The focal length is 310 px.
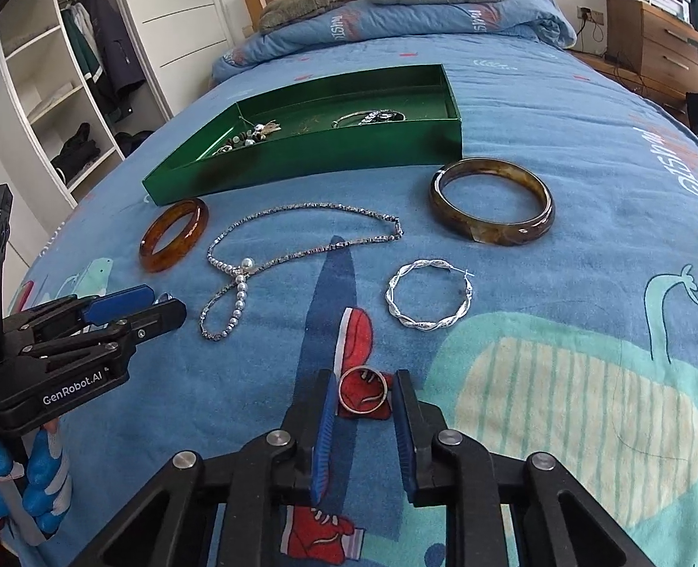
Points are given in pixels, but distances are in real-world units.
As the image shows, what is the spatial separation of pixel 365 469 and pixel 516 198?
0.544ft

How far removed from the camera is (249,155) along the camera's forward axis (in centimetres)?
22.0

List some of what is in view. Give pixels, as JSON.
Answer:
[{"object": "dark brown bangle", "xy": [492, 234]}, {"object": "gold ring", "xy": [362, 410]}, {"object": "twisted silver hoop", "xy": [426, 324]}]

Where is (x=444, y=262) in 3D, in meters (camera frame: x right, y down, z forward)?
(0.046, -0.011, 0.144)

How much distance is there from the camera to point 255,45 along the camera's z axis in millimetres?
1023

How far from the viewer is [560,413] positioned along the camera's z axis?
0.294ft

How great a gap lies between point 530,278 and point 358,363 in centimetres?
8.8

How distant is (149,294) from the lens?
0.19m

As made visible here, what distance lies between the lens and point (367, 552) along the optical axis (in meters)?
0.08

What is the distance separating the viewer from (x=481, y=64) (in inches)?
17.29

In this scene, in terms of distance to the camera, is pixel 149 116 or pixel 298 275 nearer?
pixel 298 275

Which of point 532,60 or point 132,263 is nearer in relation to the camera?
point 132,263

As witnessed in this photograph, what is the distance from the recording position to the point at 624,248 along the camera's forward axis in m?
0.12

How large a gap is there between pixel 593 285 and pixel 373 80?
0.35 metres

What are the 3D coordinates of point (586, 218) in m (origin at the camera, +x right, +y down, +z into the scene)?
(0.141, -0.041, 0.142)

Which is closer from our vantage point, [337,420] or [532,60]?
[337,420]

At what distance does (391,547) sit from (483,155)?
0.24 meters

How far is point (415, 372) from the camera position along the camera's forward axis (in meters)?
0.12
